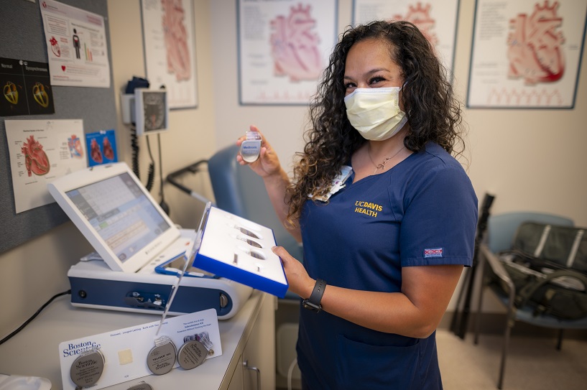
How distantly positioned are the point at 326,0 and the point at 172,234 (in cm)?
176

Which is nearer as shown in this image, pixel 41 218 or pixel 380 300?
pixel 380 300

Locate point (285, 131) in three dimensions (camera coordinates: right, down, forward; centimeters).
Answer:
(-5, -42, 253)

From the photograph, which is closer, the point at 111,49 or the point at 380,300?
the point at 380,300

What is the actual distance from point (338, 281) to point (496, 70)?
1953 millimetres

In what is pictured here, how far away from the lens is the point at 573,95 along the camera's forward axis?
7.38 feet

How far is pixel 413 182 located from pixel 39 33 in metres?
1.06

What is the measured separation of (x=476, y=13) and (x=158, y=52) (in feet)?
5.96

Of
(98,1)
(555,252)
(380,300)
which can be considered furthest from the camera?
(555,252)

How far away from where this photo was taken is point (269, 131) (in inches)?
100

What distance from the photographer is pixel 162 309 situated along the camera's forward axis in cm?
103

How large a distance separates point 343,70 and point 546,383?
2.11 metres

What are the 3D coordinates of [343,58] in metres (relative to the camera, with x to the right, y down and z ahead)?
(0.15, -0.42, 1.16)

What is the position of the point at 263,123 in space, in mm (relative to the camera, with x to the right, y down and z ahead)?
(-203, -483, 2537)

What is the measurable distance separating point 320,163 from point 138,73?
92 centimetres

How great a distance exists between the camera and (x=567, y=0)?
2.14m

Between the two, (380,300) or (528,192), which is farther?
(528,192)

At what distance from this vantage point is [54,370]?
0.85 m

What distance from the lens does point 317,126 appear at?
4.17ft

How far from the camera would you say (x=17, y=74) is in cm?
95

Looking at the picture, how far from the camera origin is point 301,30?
2.37 metres

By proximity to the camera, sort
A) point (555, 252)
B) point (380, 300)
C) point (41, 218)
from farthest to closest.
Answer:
point (555, 252) → point (41, 218) → point (380, 300)

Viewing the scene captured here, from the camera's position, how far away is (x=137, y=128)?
56.6 inches
